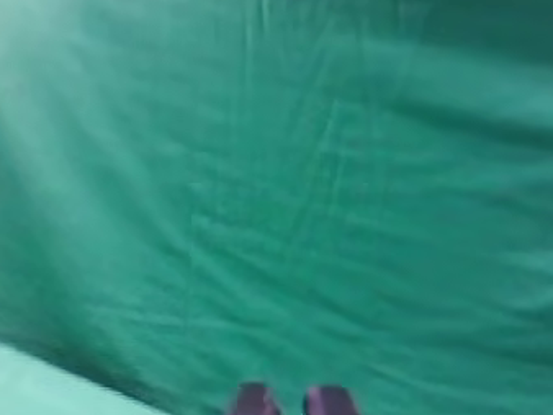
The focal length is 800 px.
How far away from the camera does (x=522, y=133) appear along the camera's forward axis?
54.5 cm

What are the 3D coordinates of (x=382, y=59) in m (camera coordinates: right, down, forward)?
(0.076, -0.107, 0.576)

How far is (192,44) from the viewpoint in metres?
0.65

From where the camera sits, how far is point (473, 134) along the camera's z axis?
0.56m

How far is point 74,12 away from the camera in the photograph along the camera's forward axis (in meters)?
0.70

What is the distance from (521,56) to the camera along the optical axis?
20.80 inches

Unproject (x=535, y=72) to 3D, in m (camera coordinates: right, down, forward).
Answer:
(0.171, -0.089, 0.527)

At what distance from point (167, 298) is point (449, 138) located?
315 mm

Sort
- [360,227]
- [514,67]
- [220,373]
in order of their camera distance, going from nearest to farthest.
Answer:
[514,67] → [360,227] → [220,373]

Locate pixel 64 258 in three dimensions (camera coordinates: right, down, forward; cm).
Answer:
(-20.2, 4.9, 77.1)

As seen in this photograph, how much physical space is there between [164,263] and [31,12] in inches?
9.99

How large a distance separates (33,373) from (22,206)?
0.16 metres

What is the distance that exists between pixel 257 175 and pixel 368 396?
20.6 cm

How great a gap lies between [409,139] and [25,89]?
37.0 cm

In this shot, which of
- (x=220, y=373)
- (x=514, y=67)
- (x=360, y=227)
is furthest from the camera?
(x=220, y=373)

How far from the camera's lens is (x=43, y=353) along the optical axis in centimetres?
79.5

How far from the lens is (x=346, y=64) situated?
1.936 ft

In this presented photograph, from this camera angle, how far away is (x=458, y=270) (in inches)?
23.56

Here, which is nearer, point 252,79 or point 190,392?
point 252,79

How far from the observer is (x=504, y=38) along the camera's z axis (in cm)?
52.9

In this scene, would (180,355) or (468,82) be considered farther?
(180,355)

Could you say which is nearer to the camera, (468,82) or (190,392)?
(468,82)

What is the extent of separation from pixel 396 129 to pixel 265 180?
0.12 m
